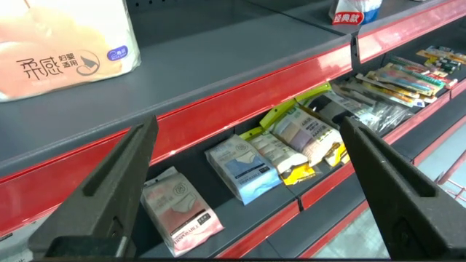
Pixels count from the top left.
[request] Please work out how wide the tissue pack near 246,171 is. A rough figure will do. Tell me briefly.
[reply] 13 cm, roughly.
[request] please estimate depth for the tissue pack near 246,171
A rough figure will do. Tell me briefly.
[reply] Roughly 63 cm.
